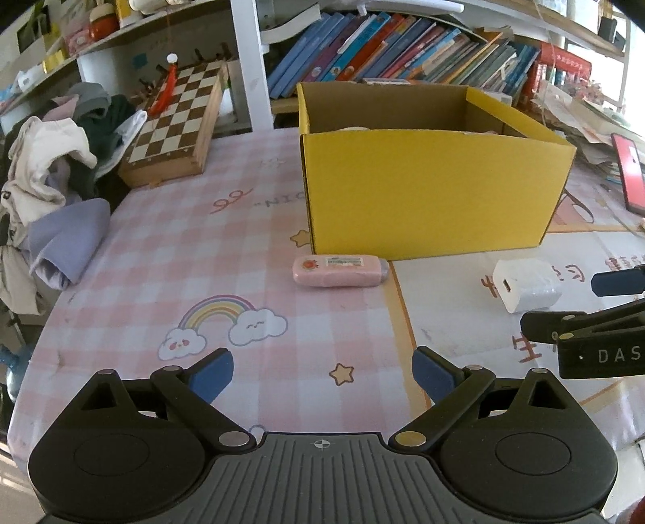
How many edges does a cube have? Twelve edges
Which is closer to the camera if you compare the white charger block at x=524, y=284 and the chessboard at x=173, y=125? The white charger block.
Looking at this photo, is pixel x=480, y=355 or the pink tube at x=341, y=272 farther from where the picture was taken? The pink tube at x=341, y=272.
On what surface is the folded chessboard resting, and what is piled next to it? On the table, next to a pile of clothes
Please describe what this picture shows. A black robotic gripper with blue-padded fingertips faces a cluttered table with a pink checked cover, on which there are an open yellow box, a pink cylindrical item, a white charger-like block and a folded chessboard, with books on a shelf behind.
